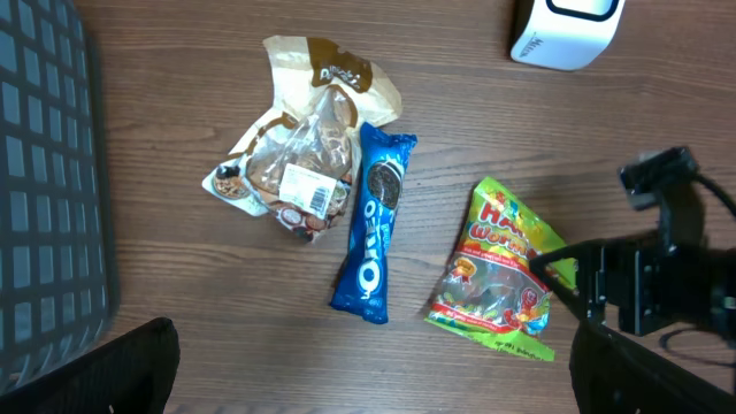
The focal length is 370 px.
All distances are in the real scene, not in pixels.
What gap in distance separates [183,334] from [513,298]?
1.116ft

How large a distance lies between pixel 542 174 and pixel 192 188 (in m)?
0.382

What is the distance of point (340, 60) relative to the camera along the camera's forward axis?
362 millimetres

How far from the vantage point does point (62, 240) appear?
284 mm

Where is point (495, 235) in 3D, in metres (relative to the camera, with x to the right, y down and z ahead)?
(0.129, 0.028, 0.383)

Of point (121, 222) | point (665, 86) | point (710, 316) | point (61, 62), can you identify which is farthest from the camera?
point (665, 86)

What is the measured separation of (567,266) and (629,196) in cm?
9.8

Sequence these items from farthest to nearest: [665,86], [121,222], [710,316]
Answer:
[665,86] > [121,222] > [710,316]

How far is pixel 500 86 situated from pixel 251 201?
0.301 meters

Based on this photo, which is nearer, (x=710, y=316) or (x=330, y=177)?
(x=710, y=316)

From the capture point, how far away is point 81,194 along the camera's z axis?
317mm

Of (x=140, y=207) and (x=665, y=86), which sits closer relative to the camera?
(x=140, y=207)

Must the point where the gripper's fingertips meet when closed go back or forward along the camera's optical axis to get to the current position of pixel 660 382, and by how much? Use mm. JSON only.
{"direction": "back", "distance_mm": 30}

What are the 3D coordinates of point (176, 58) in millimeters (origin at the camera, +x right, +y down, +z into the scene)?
(-209, -162, 401)

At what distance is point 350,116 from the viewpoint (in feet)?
1.261

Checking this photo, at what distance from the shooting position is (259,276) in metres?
0.391

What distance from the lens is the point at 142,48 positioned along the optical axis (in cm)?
40.0

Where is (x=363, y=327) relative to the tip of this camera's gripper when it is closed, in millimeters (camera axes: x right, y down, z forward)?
(-5, 92, 300)

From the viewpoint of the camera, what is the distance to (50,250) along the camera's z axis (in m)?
0.267

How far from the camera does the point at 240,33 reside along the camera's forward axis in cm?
40.8

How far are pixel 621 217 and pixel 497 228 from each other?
16.0 cm

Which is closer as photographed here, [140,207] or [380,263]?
[380,263]

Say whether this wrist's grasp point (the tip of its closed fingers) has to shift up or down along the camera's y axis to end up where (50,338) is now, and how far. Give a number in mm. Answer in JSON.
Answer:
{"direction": "down", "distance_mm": 58}

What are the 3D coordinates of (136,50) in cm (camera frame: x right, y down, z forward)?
(-25.2, -17.0, 39.9)

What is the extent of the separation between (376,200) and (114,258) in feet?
0.895

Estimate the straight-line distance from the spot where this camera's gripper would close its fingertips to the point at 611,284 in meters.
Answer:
0.260

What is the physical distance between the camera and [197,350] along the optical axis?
0.382m
